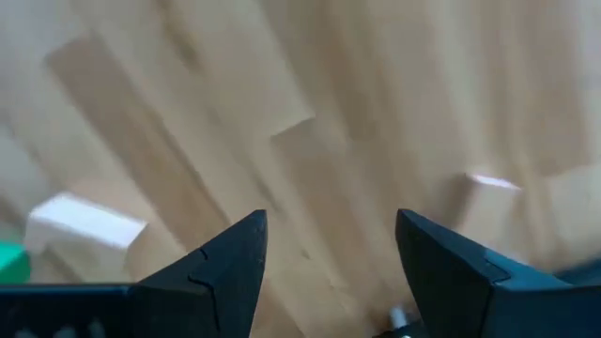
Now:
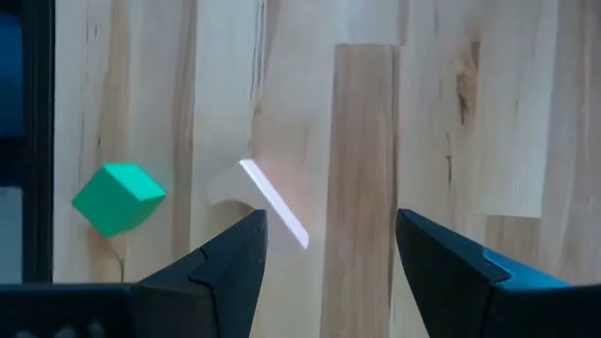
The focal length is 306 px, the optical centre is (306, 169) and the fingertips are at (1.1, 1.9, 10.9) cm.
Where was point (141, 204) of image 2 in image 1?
[1, 273]
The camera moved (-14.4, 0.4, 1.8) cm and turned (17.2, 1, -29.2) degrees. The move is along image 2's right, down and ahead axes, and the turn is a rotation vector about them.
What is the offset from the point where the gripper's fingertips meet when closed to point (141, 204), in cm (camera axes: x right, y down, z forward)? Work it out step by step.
Match in image 1: (1, 273)
Lens distortion: small
Corrected for the turn = (1, 273) rotated by (-17.2, -1, 29.2) degrees = (-69, 196)
Parallax in x = -69 - 141 = -210 px
Pixels from centre = -69 - 306 = -375 px
Depth = (focal length * move right - pixels from centre * move ahead) / parallax = (306 * (-14.4) - (-375) * 1.8) / (-210) = (-4406.4 - (-675)) / (-210) = -3731.4 / (-210) = 17.8 cm
Right of the camera = (x - centre x) * depth / focal length = (141 - 306) * 17.8 / 306 = -9.6 cm
Down from the camera = (y - centre y) * depth / focal length = (204 - 169) * 17.8 / 306 = 2.0 cm
From the fingertips = (right, down, depth) - fingertips = (-9.6, 2.0, 17.8) - (1.1, 1.9, 10.9) = (-10.7, 0.1, 6.9) cm
Between the fingers? no
